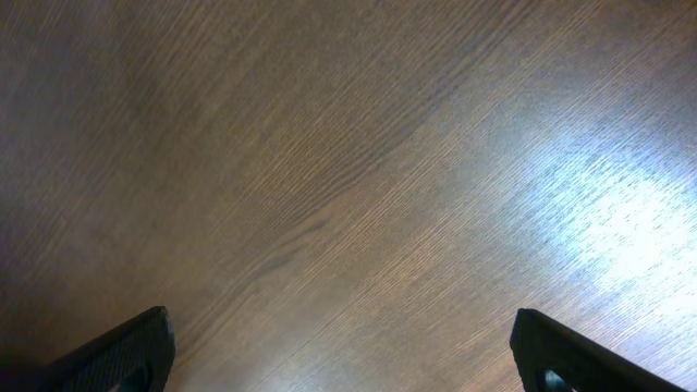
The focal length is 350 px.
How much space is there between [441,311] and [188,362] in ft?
0.882

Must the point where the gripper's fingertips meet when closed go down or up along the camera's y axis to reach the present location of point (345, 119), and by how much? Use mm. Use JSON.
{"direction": "up", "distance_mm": 97}

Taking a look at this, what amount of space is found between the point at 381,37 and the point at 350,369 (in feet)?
1.035

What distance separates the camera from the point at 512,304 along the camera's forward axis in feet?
1.080

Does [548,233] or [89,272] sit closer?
[548,233]

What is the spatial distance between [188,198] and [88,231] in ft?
0.363

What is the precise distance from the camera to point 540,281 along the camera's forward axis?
1.052ft

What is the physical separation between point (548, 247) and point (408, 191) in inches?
5.31

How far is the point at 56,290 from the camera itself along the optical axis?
1.177 feet

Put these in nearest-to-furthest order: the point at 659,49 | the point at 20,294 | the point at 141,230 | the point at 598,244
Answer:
the point at 659,49 < the point at 598,244 < the point at 141,230 < the point at 20,294

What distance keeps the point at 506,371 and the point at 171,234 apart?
35.5cm

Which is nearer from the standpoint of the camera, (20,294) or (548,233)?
(548,233)

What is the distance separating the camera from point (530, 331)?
0.087 meters

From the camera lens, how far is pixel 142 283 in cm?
34.9

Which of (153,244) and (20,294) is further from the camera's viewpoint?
(20,294)

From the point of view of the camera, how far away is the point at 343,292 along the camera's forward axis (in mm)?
337

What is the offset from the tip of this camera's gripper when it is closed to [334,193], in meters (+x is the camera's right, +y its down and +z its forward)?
(-0.009, -0.036, 0.216)

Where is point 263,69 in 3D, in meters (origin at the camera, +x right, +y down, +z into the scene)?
(-0.067, -0.102, 0.286)

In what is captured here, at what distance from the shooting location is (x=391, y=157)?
0.298 metres

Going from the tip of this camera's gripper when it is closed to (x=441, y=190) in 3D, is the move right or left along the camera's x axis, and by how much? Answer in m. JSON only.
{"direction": "right", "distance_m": 0.083}

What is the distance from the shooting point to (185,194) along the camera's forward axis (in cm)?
32.0

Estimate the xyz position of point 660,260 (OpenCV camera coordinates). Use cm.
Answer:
(27.7, 5.8, 30.8)

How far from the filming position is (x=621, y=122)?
278 millimetres

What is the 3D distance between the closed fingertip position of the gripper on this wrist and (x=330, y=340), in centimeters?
28.2

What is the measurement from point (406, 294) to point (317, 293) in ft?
0.279

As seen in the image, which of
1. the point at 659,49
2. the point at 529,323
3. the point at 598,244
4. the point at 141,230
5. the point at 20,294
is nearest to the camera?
the point at 529,323

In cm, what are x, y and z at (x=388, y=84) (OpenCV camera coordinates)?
(3.4, -8.8, 28.2)
